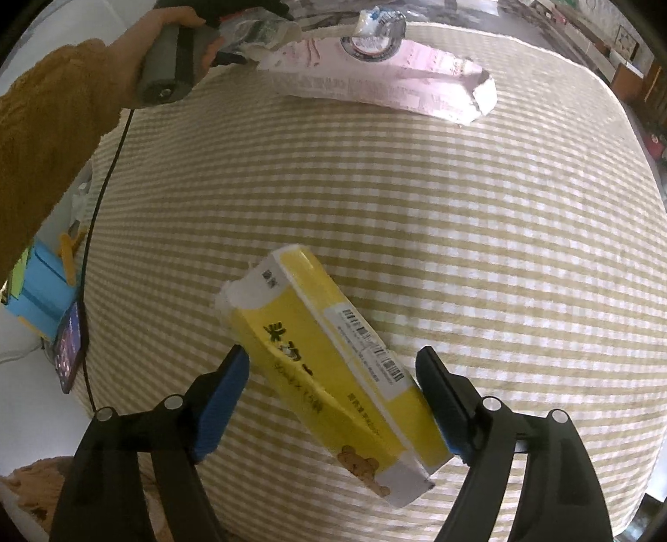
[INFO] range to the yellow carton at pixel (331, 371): 9 cm.
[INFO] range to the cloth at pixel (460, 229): 13 cm.
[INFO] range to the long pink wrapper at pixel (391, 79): 14 cm.
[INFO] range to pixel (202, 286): 17 cm.
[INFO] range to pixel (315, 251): 15 cm.
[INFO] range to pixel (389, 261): 14 cm.
